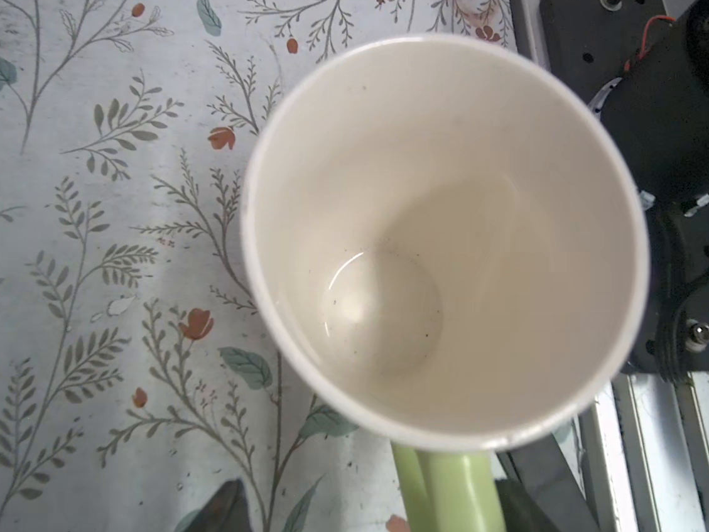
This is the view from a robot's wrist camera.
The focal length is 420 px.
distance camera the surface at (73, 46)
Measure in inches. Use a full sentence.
The surface at (73, 46) is at a depth of 8.0 in.
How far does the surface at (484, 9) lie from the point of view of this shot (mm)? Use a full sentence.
From the lens, the surface at (484, 9) is about 225 mm away.
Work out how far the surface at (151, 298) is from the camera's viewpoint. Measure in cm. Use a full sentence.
The range from the camera to the surface at (151, 298) is 17.5 cm.
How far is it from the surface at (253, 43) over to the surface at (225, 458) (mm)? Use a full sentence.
The 3D distance between the surface at (253, 43) and the surface at (225, 458) comes to 177 mm.
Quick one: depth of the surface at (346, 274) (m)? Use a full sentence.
The depth of the surface at (346, 274) is 0.176 m.
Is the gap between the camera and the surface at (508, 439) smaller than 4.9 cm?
no
